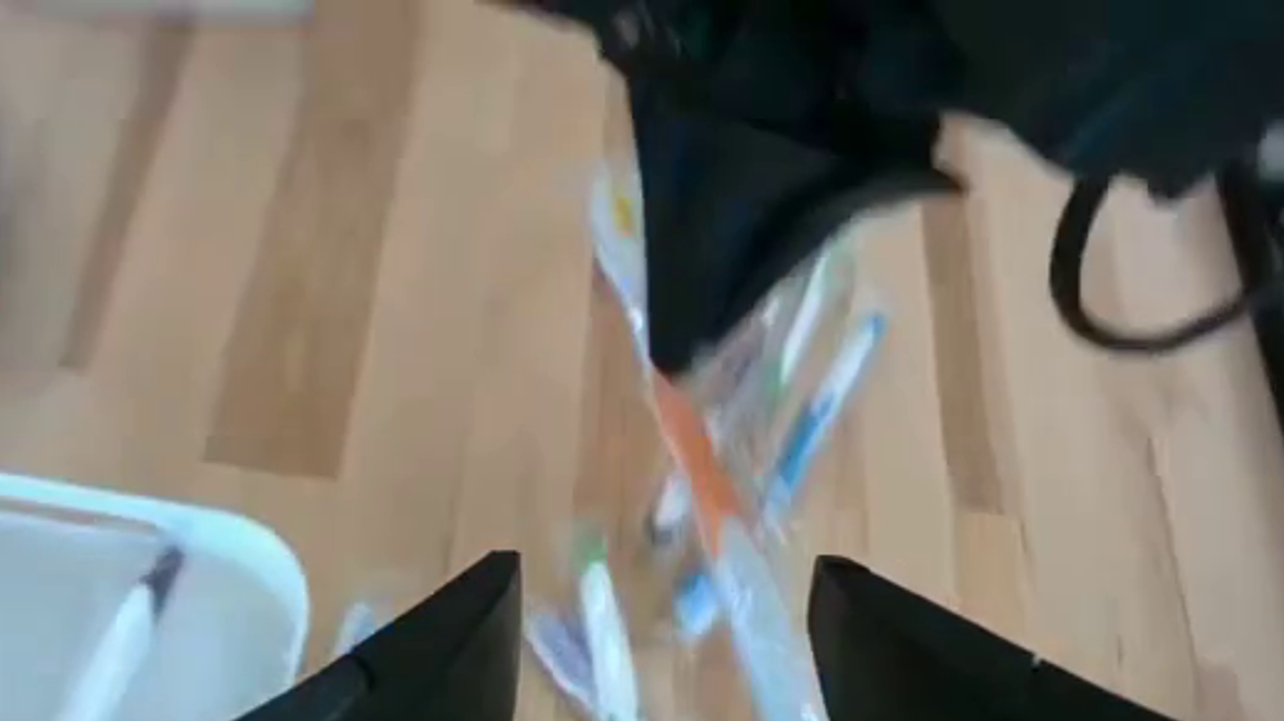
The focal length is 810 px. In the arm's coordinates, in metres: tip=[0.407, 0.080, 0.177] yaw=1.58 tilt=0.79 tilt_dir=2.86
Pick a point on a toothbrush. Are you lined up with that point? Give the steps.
Toothbrush: pixel (115, 660)
Where the gripper would land if lowered vertically: (468, 702)
Gap right in the picture ≈ -0.102 m
Gap up in the picture ≈ 0.005 m
Picture right, in the arm's axes = (cos(yaw), sin(yaw)) = (cos(1.58), sin(1.58)) = (-0.009, 1.000)
Picture up, in the arm's axes = (-sin(yaw), cos(yaw)) = (-1.000, -0.009)
Move = gap right × picture right + gap up × picture up = -0.102 × (-0.009, 1.000) + 0.005 × (-1.000, -0.009) = (-0.004, -0.102) m
Goal = tip + move = (0.407, 0.080) + (-0.004, -0.102) = (0.403, -0.022) m
Length of the move = √((-0.004)² + (-0.102)²) = 0.102 m
Lined up (within 0.02 m)? 0.102 ≥ 0.02, so no
